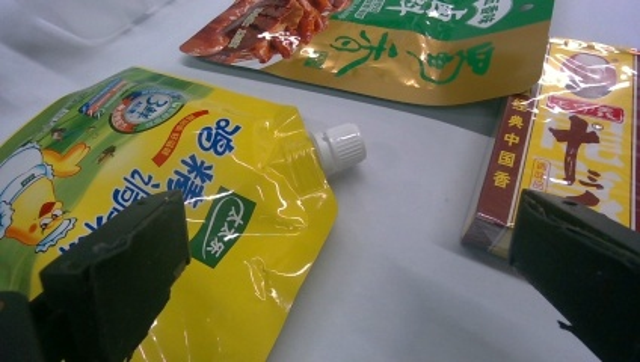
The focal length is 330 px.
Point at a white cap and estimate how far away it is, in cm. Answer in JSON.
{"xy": [340, 148], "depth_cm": 14.7}
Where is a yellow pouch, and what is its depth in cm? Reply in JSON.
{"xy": [150, 133], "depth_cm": 16.5}
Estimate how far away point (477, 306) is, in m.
0.126
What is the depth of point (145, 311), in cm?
6.8
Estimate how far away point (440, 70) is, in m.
0.190
